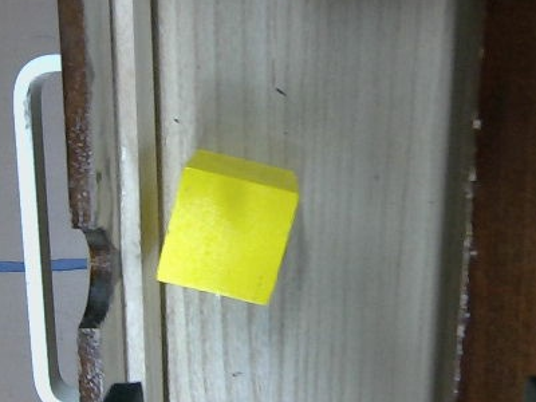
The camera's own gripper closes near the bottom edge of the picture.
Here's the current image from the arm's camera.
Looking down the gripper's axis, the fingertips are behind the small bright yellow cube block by 8.8 cm.
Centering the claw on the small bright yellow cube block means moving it 3.2 cm to the left and 3.2 cm up.
